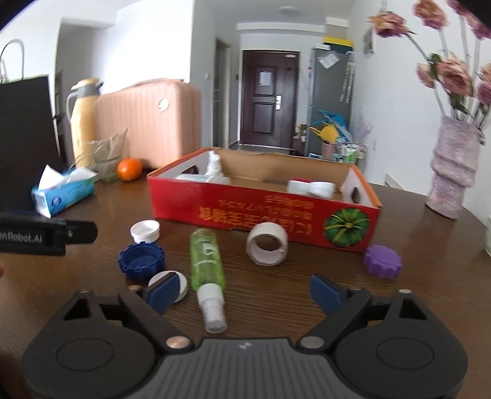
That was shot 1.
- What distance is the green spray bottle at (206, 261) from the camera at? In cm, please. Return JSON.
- {"estimate_cm": 21.6}
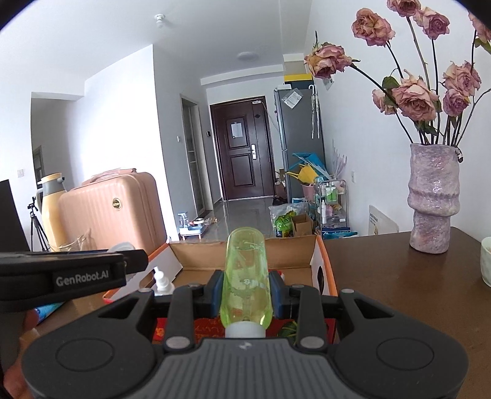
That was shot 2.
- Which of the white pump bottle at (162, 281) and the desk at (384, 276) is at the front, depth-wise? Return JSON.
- {"estimate": "white pump bottle"}
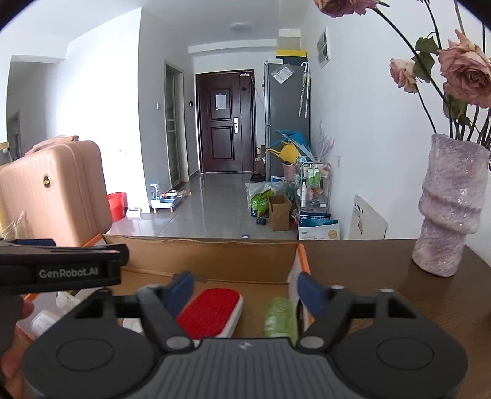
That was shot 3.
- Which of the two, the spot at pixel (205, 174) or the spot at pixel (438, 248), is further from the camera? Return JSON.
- {"estimate": "spot at pixel (205, 174)"}
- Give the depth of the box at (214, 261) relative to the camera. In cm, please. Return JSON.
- {"estimate_cm": 32.7}
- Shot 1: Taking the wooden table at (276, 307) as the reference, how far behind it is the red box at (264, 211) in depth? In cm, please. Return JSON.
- {"estimate_cm": 8.3}
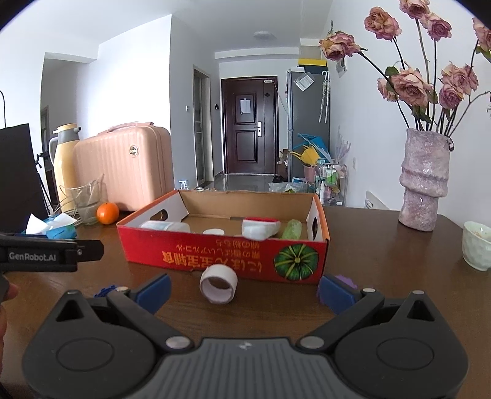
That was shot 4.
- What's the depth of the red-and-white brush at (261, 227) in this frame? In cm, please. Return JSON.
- {"estimate_cm": 24.5}
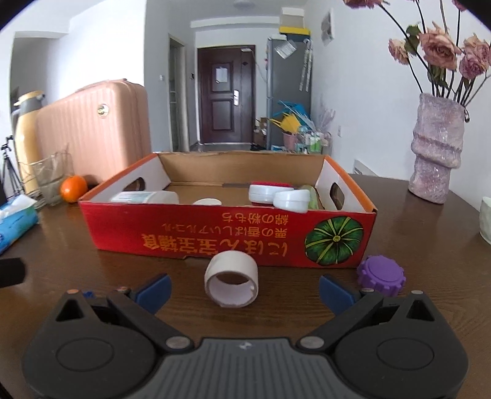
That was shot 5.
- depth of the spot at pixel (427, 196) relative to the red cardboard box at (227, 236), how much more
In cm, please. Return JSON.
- {"estimate_cm": 17.7}
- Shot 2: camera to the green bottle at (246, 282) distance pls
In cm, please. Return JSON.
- {"estimate_cm": 12.0}
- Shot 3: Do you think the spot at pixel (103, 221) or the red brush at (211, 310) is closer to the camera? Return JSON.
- {"estimate": "red brush at (211, 310)"}
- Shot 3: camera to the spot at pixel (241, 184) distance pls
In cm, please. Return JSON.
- {"estimate_cm": 378.0}
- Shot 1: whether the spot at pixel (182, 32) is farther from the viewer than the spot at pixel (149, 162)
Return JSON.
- {"estimate": true}
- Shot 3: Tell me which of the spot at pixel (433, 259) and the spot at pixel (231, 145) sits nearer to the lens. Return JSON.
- {"estimate": "spot at pixel (433, 259)"}
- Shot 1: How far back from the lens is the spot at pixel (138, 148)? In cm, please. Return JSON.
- {"estimate_cm": 53.6}
